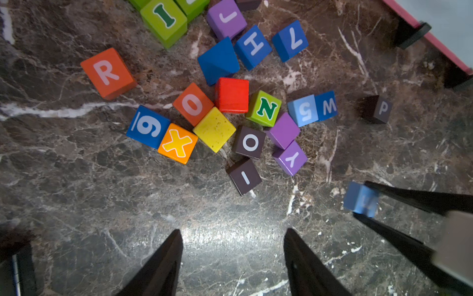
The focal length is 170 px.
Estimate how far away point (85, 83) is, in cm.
15.0
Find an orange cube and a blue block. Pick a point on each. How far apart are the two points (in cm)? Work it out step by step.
Orange cube: pixel (193, 103), depth ≈ 16.2 cm
Blue block: pixel (148, 127), depth ≈ 15.3 cm
Difference in the image plane ≈ 4.5 cm
Depth difference = 16.2 − 15.3 = 0.9 cm
Total distance = √(difference in the image plane² + depth difference²) = √(4.5² + 0.9²) = 4.6 cm
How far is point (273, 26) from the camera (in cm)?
19.3
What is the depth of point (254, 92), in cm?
19.4
